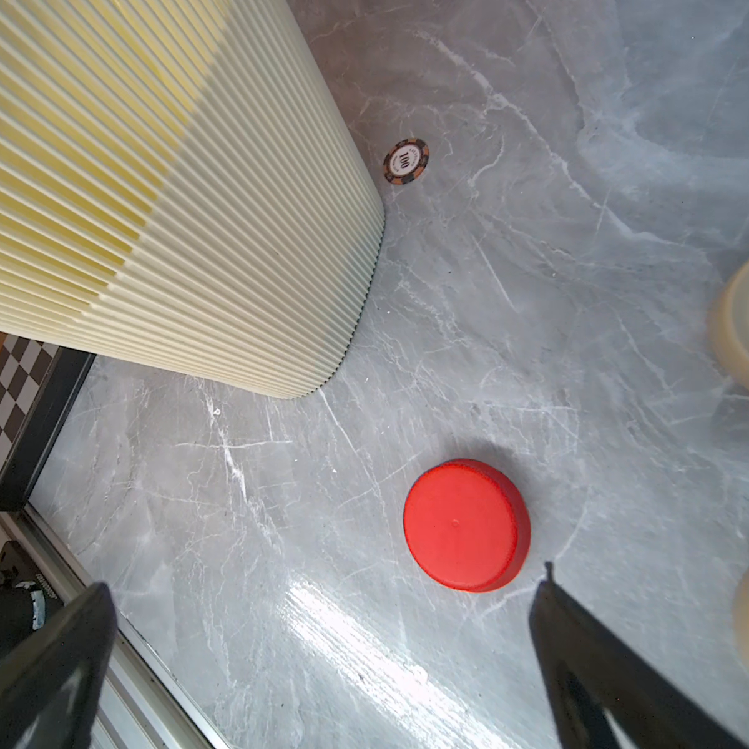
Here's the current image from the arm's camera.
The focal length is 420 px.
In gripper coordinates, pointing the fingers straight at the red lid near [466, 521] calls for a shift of 8.0 cm to the right and 9.2 cm down.
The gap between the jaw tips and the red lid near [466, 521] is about 16.7 cm.
